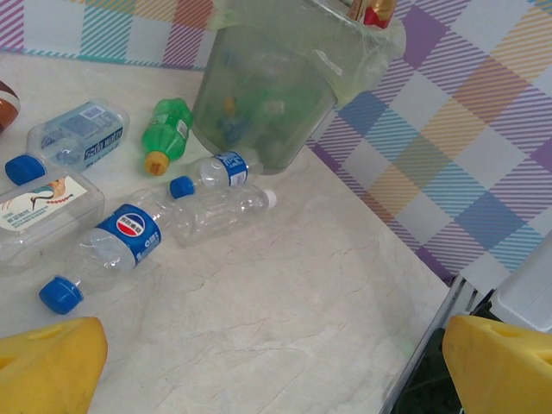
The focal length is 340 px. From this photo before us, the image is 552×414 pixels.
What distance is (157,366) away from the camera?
0.309 m

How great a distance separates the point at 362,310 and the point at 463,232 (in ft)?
1.127

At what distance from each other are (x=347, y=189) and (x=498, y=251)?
0.318m

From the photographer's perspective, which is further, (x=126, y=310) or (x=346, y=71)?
(x=346, y=71)

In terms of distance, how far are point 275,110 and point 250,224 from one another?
0.575ft

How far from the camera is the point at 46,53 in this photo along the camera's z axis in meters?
0.575

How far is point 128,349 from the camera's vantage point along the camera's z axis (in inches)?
12.13

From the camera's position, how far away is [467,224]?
68.4 cm

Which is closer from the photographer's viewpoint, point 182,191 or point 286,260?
point 182,191

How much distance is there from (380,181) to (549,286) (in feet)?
1.515

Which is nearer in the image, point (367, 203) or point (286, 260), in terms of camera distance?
point (286, 260)

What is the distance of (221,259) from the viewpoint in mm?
432

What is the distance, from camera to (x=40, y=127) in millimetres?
371

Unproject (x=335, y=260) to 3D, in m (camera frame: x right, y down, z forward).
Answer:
(0.104, 0.083, 0.543)

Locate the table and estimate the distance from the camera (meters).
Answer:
(285, 302), 0.434 meters

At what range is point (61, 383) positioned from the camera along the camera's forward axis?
0.075 metres

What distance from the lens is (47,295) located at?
28.1 cm

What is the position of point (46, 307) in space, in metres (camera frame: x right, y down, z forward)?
(-0.200, 0.089, 0.298)
